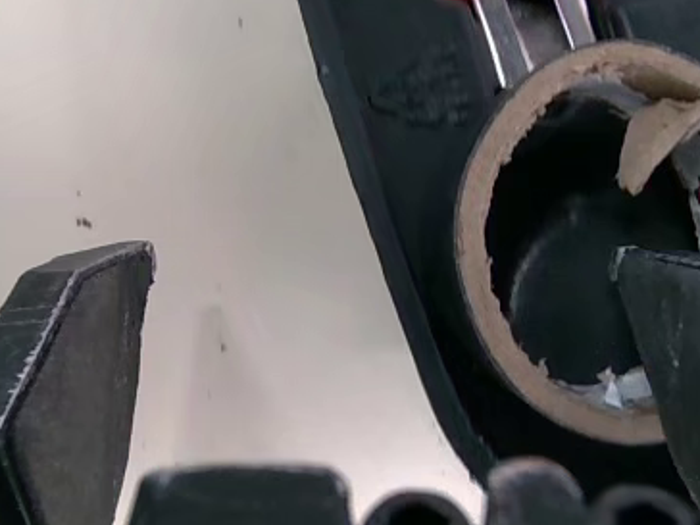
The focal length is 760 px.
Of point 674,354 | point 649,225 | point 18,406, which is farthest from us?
point 649,225

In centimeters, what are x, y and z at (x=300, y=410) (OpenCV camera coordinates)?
(-0.8, 2.4, 12.7)

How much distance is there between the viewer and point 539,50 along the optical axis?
0.119m

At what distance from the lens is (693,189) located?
113 millimetres

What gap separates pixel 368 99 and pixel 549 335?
4.3 cm

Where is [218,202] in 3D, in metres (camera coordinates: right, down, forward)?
(-0.023, -0.010, 0.132)

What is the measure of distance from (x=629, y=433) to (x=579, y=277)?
2.7cm

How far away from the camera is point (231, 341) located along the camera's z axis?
0.128 m

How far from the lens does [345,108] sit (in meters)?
0.107

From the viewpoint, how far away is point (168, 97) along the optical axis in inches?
5.32

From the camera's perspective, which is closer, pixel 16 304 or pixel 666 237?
pixel 16 304

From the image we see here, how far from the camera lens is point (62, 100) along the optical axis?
13.4 cm

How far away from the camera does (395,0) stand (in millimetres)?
111

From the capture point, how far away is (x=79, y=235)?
0.428 ft

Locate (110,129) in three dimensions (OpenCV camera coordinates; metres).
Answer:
(-0.042, -0.024, 0.134)

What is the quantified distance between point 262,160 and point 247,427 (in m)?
0.046

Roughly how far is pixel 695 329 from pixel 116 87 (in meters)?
0.102

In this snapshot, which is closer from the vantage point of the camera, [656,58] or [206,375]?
[656,58]

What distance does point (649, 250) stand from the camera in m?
0.106

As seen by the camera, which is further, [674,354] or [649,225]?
[649,225]

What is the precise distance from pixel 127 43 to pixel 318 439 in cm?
7.8

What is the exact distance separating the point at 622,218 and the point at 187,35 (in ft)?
0.268

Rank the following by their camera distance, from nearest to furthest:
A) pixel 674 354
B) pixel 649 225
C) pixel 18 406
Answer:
1. pixel 18 406
2. pixel 674 354
3. pixel 649 225
